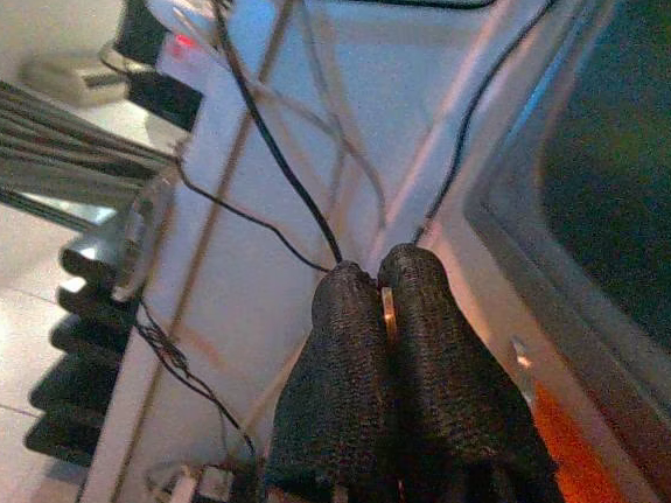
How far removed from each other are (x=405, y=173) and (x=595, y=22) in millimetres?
197

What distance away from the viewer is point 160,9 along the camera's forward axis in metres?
0.387

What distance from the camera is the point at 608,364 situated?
0.631 feet

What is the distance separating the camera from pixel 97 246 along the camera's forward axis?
0.550 metres

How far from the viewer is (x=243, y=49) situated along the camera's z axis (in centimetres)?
37.9

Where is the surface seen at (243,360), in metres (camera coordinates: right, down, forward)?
(-0.108, 0.128, 0.555)

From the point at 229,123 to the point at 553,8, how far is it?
275 millimetres

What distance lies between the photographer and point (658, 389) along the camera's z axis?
170 millimetres

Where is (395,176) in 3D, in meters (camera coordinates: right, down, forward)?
(0.058, -0.072, 0.460)

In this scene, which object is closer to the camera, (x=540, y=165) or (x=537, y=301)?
(x=537, y=301)

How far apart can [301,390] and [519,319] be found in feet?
0.737

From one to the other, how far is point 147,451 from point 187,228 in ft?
1.111

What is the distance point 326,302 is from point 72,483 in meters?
0.783

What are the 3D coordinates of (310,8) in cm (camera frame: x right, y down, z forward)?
(-2.0, -19.8, 38.3)

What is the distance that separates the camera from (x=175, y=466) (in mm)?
623

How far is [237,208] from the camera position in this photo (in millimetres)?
454

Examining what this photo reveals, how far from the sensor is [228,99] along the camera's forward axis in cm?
39.3

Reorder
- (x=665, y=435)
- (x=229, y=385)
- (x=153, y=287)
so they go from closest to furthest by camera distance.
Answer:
(x=665, y=435), (x=153, y=287), (x=229, y=385)

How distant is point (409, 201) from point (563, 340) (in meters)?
0.256

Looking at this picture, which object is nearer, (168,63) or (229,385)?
(168,63)

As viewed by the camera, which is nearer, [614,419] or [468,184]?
[614,419]

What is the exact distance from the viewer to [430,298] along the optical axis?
0.078 meters

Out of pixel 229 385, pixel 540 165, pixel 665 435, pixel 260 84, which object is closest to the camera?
pixel 665 435
